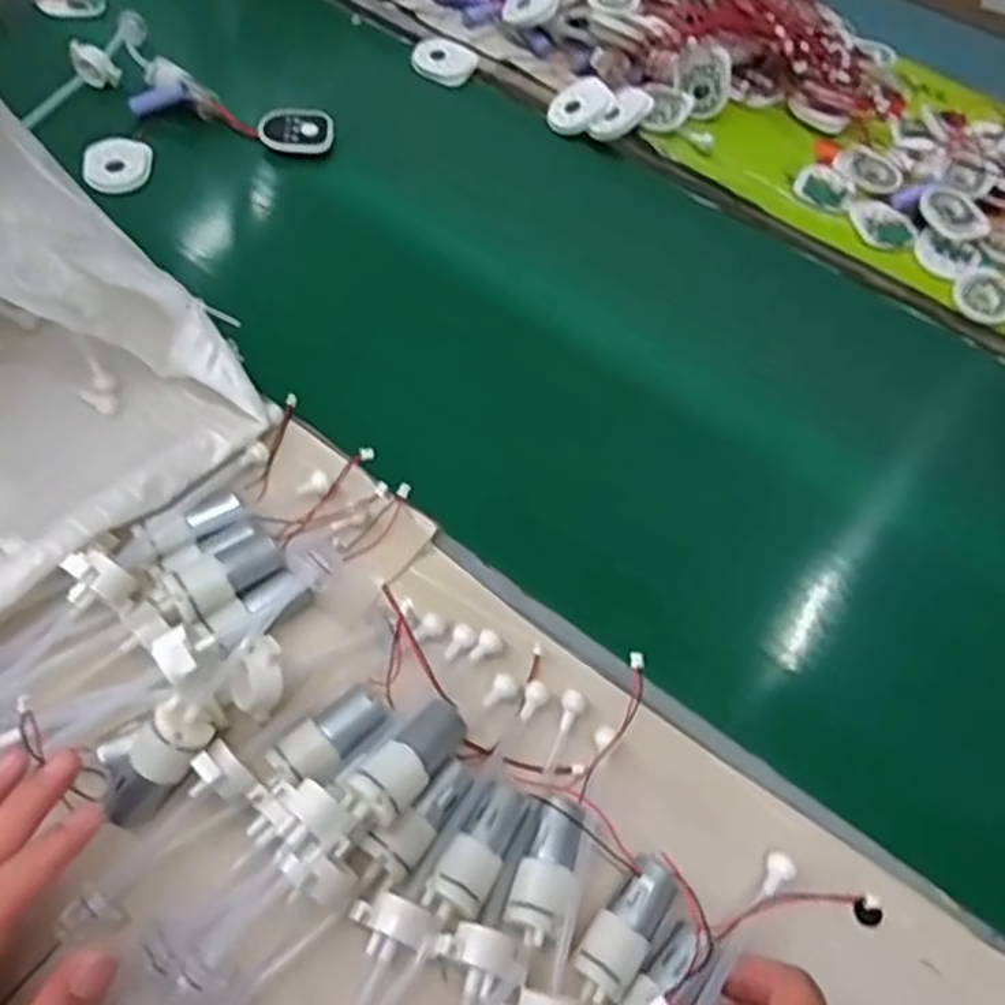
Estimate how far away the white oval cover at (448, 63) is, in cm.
74.7
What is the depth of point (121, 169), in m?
0.63
